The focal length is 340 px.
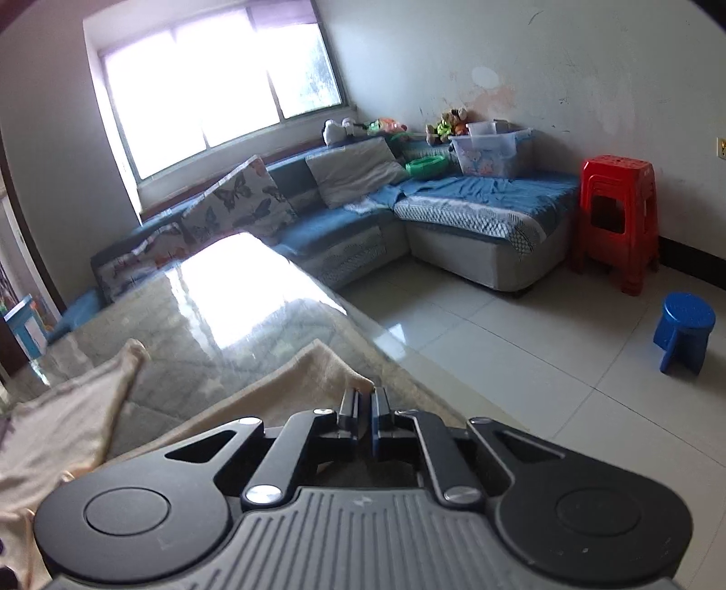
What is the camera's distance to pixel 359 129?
2267 millimetres

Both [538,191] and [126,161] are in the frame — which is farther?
[126,161]

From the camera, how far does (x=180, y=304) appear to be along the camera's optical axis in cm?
40.7

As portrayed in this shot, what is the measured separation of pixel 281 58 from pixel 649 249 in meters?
3.119

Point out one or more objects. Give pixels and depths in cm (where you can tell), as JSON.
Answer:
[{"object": "red stool", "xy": [619, 217], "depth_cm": 112.5}, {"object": "blue stool", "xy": [684, 332]}]

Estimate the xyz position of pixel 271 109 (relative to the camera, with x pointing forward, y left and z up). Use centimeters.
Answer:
(262.8, 81.1, 167.6)

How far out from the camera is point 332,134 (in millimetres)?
2239

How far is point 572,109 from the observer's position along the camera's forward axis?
4.120ft

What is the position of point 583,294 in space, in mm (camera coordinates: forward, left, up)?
(1226, -941, 18)

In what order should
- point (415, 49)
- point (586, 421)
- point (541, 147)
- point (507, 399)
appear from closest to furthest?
point (586, 421), point (507, 399), point (541, 147), point (415, 49)

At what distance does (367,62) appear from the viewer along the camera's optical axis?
236.1 cm

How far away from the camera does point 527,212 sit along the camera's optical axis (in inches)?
45.97

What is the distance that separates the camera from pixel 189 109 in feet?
7.465

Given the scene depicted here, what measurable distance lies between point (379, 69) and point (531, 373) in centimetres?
249.9

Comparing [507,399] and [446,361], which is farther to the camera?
[446,361]

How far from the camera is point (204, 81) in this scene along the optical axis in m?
2.244

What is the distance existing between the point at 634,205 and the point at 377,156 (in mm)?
1640

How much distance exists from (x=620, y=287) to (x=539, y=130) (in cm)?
93.7
